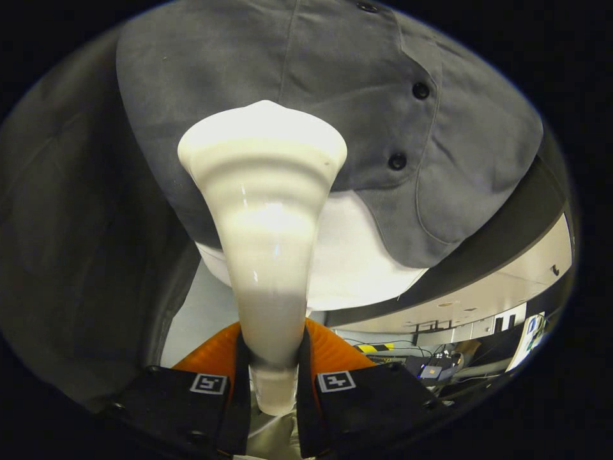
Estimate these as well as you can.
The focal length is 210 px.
Distance from the spot at pixel (234, 105) to the spot at pixel (315, 388)? Give it in cm. Round it. Write numbers in words.

twenty centimetres

For this image, determine the depth of the spot at pixel (315, 388). Give it in cm. Round it. Write numbers in words.

six centimetres

Distance from camera to the spot at pixel (210, 89): does it exceed 8 centimetres? Answer yes or no.

yes

